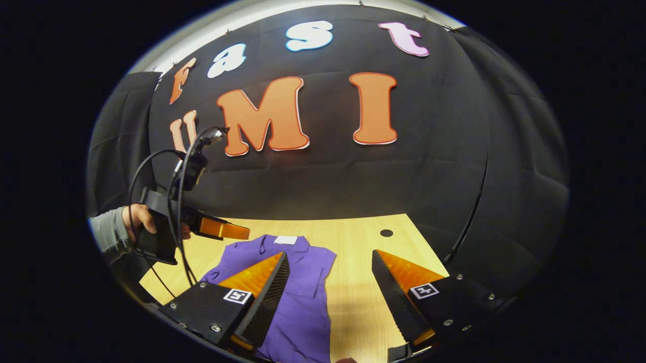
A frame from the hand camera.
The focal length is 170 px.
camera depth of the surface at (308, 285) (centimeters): 36.5
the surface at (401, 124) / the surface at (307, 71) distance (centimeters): 37.0
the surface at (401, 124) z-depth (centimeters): 48.8
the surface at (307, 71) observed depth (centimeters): 41.8
